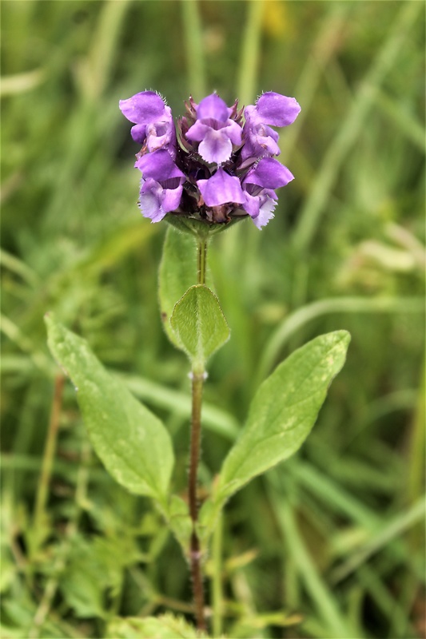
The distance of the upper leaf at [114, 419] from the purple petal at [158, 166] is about 0.053 m.
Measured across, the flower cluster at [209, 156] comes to 0.026 m.
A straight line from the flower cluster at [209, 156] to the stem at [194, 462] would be 0.061 m long.
